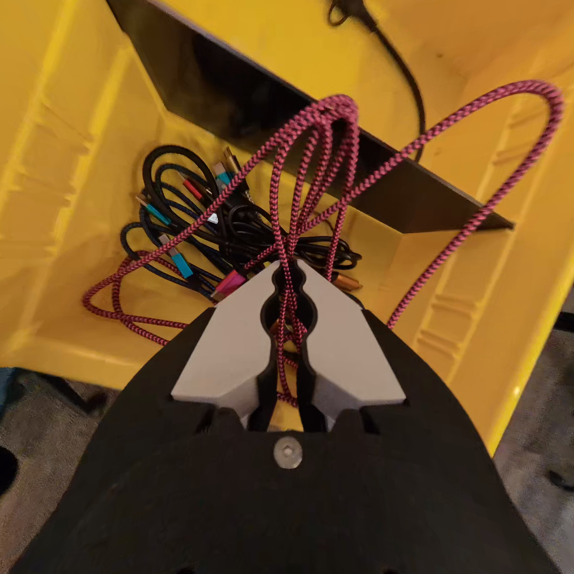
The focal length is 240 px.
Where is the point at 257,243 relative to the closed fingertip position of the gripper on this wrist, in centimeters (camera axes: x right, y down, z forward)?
(-2.0, -1.3, 0.2)

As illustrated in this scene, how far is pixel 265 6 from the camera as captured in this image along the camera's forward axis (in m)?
0.152

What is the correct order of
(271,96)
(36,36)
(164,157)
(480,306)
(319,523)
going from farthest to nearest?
(164,157) → (480,306) → (271,96) → (36,36) → (319,523)

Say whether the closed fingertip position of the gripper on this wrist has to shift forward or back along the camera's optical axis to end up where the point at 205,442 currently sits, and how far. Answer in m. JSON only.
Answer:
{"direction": "back", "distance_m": 0.102}

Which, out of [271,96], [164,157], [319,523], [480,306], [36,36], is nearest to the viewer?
[319,523]

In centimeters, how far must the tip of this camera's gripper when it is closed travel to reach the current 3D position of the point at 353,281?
5.2

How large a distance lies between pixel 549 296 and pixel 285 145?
5.01 inches

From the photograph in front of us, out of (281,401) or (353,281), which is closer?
(281,401)

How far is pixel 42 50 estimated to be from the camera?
0.073 m

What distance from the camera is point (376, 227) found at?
18.7cm

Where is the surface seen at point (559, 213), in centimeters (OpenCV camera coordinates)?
(12.4, -3.3, 11.0)

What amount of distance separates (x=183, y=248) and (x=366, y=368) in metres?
0.139

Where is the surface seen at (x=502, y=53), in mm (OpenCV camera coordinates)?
(148, -160, 165)

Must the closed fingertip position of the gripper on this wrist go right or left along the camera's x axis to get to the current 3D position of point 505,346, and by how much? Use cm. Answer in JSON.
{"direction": "right", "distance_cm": 10.1}

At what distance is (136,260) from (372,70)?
8.18 inches

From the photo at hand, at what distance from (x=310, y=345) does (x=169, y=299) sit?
12.2 cm

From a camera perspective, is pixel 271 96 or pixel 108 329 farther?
pixel 108 329

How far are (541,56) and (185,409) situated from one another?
253mm

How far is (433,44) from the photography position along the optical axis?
17.5 cm

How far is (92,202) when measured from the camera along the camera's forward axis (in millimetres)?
115

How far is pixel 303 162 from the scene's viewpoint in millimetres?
92

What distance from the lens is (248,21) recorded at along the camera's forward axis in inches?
5.95

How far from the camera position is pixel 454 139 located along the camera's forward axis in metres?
0.179

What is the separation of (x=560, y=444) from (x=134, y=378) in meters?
2.256

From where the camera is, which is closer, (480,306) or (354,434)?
(354,434)

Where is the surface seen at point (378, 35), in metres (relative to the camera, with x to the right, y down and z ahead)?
(0.063, -0.173, 0.166)

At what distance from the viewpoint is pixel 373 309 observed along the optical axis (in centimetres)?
19.6
